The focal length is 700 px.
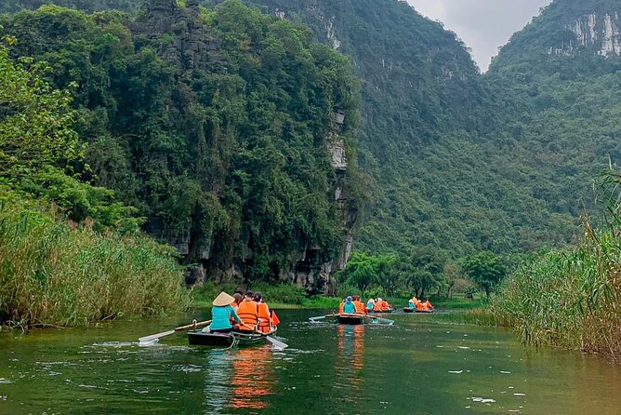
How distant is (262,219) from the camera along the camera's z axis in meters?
39.9

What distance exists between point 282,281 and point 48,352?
33.9 metres

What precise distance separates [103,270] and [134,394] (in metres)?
8.63

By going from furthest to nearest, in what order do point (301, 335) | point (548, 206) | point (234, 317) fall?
point (548, 206) → point (301, 335) → point (234, 317)

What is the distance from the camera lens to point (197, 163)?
3706 cm

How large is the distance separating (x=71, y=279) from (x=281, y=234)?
94.7 feet

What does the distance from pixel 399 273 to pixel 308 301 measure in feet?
35.5

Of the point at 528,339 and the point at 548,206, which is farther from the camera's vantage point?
the point at 548,206

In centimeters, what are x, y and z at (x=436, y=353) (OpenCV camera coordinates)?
(218, 252, 1208)

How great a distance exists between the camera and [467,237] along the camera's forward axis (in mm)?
69812

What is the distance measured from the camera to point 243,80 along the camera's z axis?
41.7m

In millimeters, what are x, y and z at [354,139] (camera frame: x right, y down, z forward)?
(3239, -5012, 51188)

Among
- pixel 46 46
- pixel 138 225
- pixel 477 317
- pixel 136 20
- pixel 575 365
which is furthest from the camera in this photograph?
pixel 136 20

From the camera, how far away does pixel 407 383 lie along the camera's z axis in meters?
8.21

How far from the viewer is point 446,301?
48.5 metres

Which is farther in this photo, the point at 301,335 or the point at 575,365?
the point at 301,335

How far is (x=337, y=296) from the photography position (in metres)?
47.5

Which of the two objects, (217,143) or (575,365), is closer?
(575,365)

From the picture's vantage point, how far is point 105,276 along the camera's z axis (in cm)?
1455

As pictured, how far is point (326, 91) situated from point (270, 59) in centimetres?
451

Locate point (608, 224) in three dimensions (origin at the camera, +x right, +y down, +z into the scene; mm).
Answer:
(4256, 246, 9969)

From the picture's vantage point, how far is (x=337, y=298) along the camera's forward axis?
151ft

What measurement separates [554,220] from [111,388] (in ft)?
225
